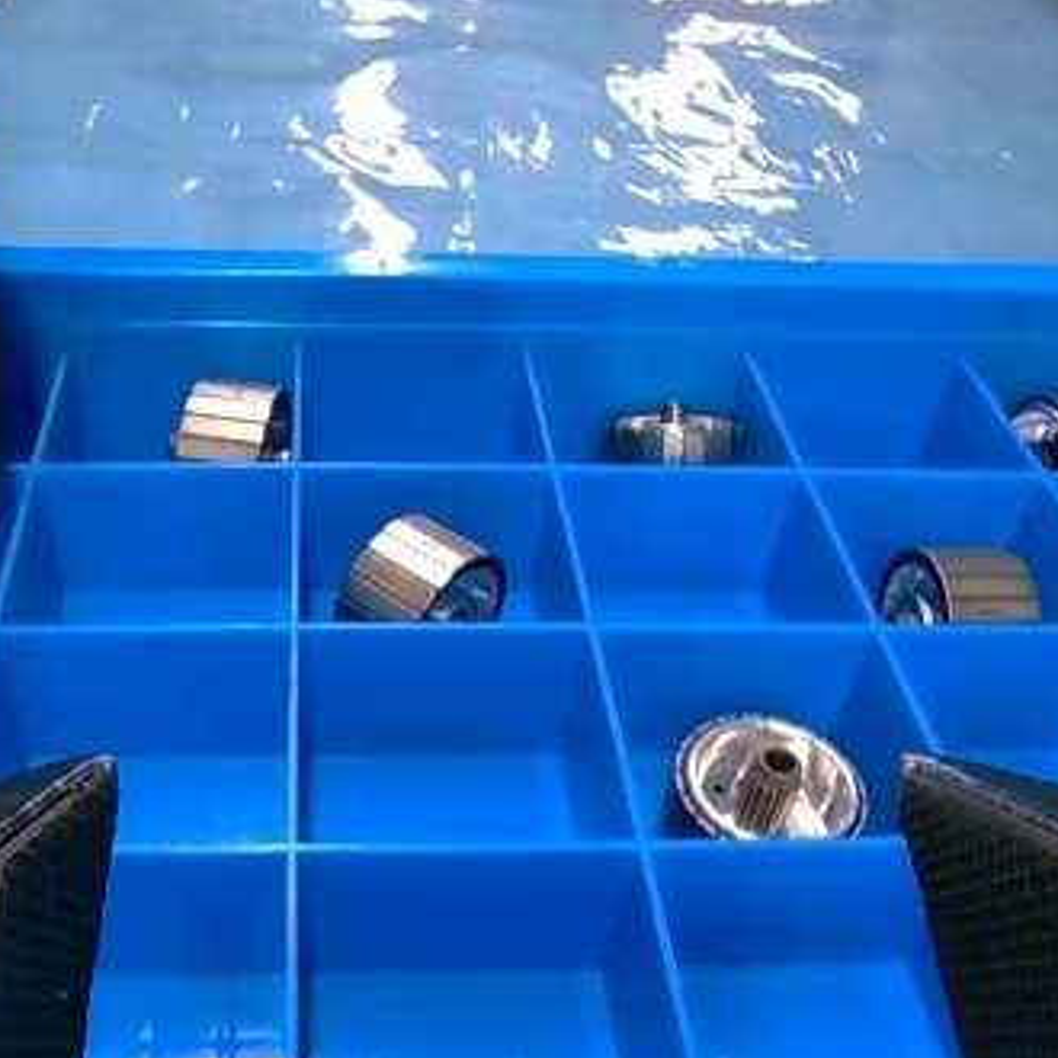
> With respect to the picture, does the metal roller head down or up to reach the blue tray located at (450, 1021)?
down
> Is the metal roller narrow enough for a parallel gripper with a 1.2 centimetres stroke? Write 1 for yes and 0 for no.
0
